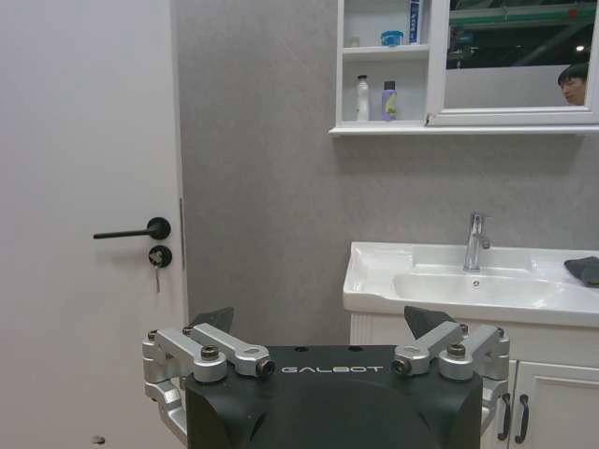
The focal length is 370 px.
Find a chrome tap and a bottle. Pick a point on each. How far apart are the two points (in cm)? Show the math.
Chrome tap: at (477, 240), depth: about 109.5 cm
Bottle: at (362, 86), depth: about 111.7 cm
Gap across the image: about 58.1 cm
Depth gap = 111.7 - 109.5 = 2.2 cm
Distance = sqrt(gap across the image^2 + depth gap^2) = sqrt(58.1^2 + 2.2^2) = 58.1 cm
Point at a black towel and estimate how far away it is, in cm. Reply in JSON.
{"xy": [583, 268], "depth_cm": 100.9}
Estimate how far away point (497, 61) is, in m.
1.002
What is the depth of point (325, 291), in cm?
125.0
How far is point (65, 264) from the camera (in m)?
0.736
